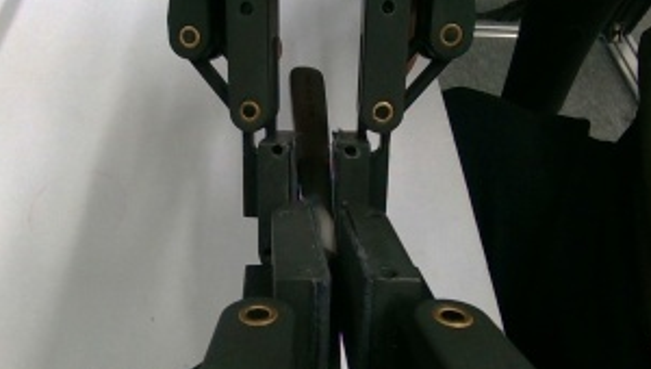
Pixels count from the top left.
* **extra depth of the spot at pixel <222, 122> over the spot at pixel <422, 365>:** 16cm
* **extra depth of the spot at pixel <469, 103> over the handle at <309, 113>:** 22cm
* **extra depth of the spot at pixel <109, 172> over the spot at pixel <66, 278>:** 3cm
